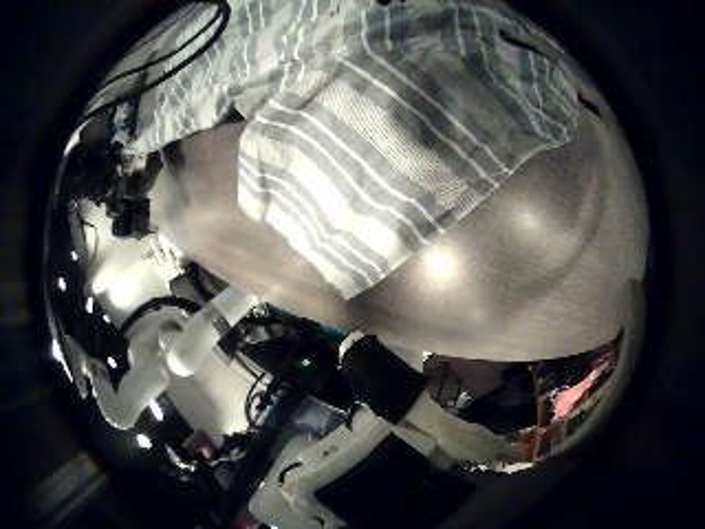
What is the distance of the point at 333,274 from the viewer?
0.541ft

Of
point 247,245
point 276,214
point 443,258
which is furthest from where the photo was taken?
point 247,245

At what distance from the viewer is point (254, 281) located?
26.1cm

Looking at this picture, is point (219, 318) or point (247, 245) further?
point (219, 318)

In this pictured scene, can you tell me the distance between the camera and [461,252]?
11.6 cm

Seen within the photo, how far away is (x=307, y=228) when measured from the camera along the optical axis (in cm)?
14.9

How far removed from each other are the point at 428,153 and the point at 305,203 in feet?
0.333

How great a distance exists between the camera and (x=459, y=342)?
164mm

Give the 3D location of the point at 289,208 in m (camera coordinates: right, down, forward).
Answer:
(-0.052, -0.048, 0.145)

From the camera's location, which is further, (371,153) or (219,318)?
(219,318)

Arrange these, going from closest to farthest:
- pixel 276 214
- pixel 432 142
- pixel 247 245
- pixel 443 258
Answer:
pixel 432 142 < pixel 443 258 < pixel 276 214 < pixel 247 245

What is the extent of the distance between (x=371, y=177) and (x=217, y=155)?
0.662 ft

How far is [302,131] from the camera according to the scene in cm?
10.2

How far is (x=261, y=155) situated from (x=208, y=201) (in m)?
0.169

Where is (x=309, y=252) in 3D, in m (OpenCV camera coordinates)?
(-0.037, -0.008, 0.162)

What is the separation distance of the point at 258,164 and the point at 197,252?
35.7 centimetres

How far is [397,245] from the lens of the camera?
0.125m

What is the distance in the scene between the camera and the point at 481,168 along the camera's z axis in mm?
75

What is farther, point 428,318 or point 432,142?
point 428,318

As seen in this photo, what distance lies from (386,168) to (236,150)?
0.164 meters

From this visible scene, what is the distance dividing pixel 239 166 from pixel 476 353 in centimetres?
34.5

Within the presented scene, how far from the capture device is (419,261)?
134mm

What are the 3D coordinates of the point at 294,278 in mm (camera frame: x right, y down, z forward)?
(-68, 24, 212)
